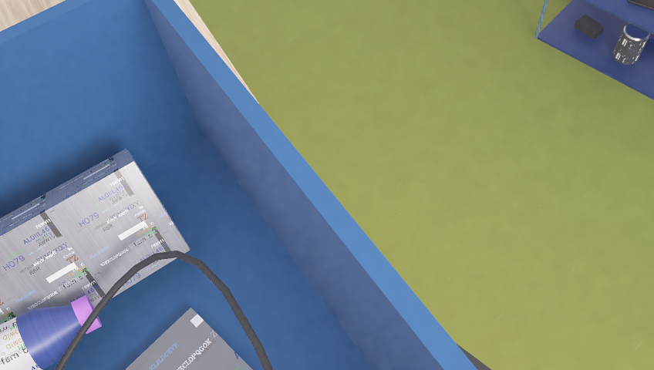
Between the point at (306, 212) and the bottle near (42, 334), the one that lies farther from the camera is the bottle near (42, 334).
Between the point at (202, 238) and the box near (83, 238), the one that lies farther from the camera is the point at (202, 238).
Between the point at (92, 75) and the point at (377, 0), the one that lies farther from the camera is the point at (377, 0).
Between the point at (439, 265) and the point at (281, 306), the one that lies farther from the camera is the point at (439, 265).
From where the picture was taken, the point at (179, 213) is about 623 mm away.
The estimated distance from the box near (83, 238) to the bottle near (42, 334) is 85 mm.
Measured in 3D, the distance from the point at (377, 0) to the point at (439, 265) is 1010 mm.
